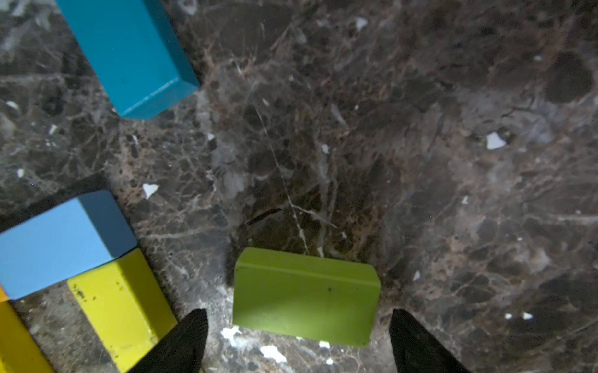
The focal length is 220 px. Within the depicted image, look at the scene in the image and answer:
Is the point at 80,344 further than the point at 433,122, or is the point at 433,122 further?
the point at 80,344

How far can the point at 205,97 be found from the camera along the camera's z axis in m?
0.09

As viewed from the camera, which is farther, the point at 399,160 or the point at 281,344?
the point at 281,344

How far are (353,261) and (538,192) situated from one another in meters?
0.08

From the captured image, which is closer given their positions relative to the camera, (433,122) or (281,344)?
(433,122)

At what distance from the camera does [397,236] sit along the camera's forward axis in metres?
0.10

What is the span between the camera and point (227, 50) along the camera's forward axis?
8.8cm

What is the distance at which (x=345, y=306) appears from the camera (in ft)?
0.29

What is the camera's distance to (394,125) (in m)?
0.09

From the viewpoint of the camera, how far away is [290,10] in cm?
8.4

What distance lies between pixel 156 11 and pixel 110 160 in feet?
0.21

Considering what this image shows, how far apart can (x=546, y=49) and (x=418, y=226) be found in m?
0.07

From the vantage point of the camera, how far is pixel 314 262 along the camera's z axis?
9.5cm

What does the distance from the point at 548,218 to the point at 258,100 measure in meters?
0.13

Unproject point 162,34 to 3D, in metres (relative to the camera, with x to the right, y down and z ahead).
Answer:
(-0.048, -0.050, 0.077)

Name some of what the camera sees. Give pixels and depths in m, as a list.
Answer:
- lime-green block (306,294): 0.089 m
- table (461,160): 0.091 m

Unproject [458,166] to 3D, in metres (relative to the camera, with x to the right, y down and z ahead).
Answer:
(0.066, -0.008, 0.091)

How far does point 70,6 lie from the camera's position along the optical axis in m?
0.08
